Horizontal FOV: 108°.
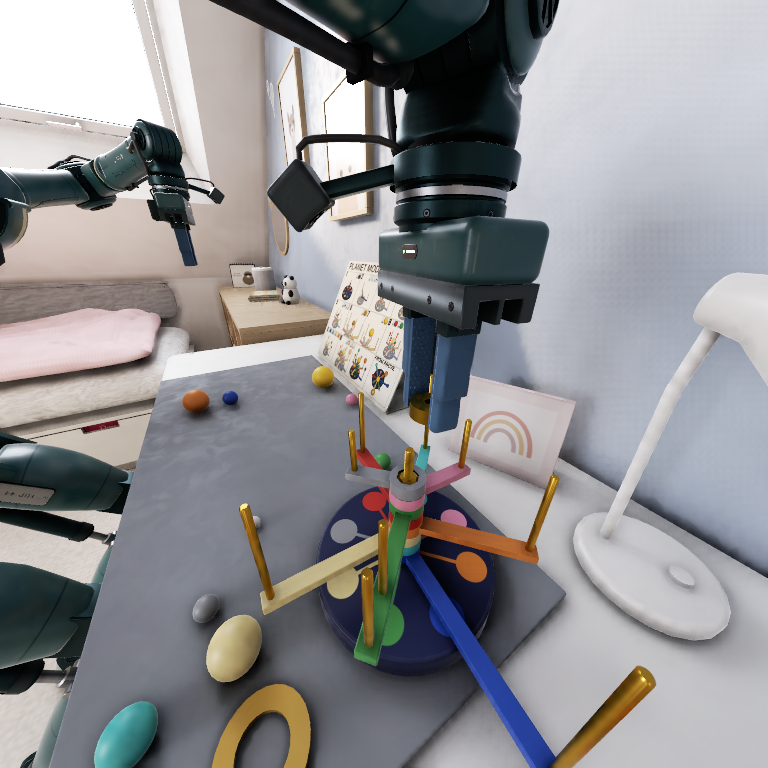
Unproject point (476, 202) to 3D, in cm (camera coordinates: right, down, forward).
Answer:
(4.5, -8.8, 13.4)

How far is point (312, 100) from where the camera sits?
948 mm

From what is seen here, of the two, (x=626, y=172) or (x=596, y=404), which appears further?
(x=596, y=404)

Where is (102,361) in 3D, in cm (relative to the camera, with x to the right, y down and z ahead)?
(-119.6, -9.6, 117.2)

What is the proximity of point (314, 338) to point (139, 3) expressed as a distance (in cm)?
157.3

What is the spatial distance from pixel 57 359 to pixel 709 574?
73.34 inches

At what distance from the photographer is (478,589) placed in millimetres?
247

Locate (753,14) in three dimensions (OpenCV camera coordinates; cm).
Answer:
(31.3, -31.3, 23.4)

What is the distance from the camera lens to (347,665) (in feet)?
0.714

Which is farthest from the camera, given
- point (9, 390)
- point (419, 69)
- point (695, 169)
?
point (9, 390)

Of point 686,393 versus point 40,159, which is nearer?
point 686,393

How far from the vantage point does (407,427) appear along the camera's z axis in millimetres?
528

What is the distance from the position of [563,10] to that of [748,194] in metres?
0.316

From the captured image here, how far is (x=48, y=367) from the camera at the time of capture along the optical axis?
109.3cm

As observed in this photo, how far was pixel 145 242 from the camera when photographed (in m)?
1.687

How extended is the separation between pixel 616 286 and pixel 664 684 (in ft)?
1.287

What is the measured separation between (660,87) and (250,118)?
5.937 ft

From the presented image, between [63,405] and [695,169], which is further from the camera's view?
[63,405]

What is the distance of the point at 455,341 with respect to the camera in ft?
0.543

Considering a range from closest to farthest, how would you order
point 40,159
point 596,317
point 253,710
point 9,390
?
point 253,710 → point 596,317 → point 9,390 → point 40,159

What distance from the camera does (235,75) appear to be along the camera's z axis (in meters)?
1.261

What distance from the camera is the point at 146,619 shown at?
244 millimetres

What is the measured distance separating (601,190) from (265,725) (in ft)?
2.010
